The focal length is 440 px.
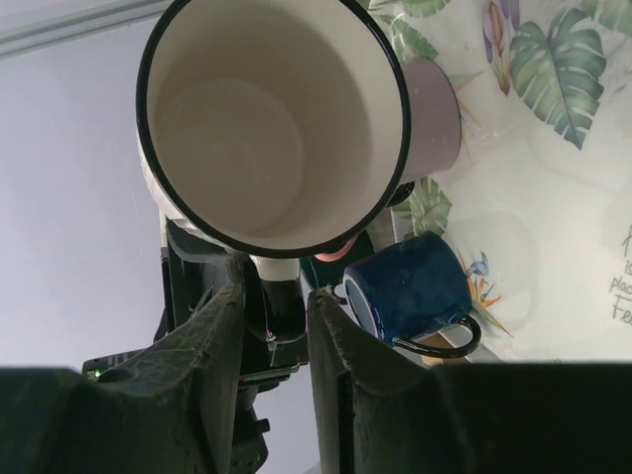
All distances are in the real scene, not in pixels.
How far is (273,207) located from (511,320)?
0.813 feet

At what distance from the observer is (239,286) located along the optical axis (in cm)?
14.0

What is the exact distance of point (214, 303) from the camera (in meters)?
0.120

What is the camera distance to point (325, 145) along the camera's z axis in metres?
0.167

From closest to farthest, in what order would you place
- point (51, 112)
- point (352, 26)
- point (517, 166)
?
point (352, 26)
point (517, 166)
point (51, 112)

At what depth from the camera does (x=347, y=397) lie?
2.40 inches

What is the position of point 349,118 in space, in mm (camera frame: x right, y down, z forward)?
(12, -43, 159)

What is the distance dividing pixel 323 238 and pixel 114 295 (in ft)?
2.318

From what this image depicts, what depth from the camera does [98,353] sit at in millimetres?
736

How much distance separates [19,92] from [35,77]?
1.47 inches

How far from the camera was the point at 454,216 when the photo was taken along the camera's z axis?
36.1 centimetres

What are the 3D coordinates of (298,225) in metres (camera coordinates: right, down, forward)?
(-0.006, -0.004, 0.155)

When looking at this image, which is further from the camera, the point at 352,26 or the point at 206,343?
the point at 352,26

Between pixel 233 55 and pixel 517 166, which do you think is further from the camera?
pixel 517 166

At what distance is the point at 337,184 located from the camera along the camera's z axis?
16.1 centimetres

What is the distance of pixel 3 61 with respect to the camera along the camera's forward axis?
0.694m

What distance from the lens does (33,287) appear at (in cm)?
70.8

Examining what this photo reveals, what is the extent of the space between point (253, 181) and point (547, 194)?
18.3 cm

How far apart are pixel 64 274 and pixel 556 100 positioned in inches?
29.73

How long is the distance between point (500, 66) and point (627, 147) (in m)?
0.086

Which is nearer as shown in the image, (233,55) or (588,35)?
(233,55)

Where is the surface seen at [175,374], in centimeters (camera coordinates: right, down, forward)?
(-2.4, 2.3, 7.2)

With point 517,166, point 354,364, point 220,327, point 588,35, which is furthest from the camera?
point 517,166
